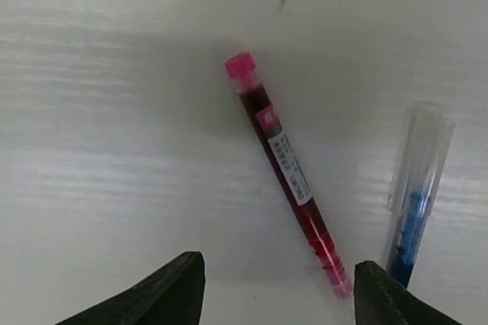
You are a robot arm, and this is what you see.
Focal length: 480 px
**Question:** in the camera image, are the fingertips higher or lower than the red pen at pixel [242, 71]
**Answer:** lower

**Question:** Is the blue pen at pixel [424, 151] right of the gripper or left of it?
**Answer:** right

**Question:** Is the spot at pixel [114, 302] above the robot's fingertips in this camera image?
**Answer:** nope

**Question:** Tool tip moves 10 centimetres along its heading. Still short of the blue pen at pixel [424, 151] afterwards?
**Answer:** nope

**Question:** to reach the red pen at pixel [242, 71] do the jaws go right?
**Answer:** nope

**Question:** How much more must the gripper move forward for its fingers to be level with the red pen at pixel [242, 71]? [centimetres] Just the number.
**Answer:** 5.8

